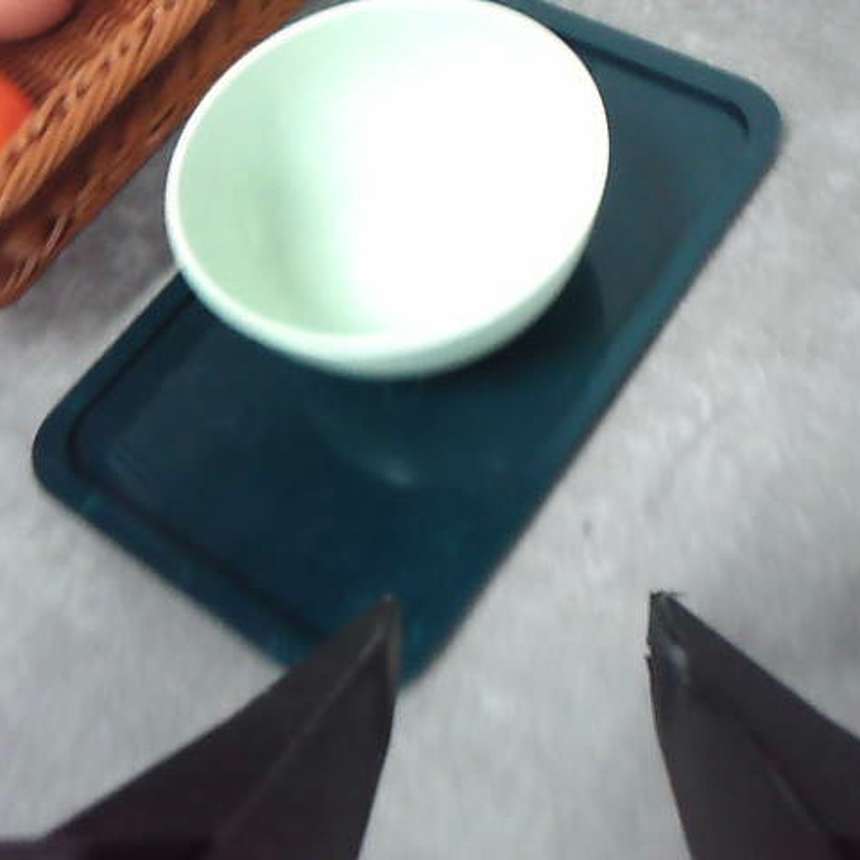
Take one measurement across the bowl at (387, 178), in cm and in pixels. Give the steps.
Real size ≈ 13.0 cm
Edges: (167, 189), (602, 189)
Size in the image = 602 - 167 = 435 px
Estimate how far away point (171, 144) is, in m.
0.338
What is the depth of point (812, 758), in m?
0.079
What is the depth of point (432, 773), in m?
0.236
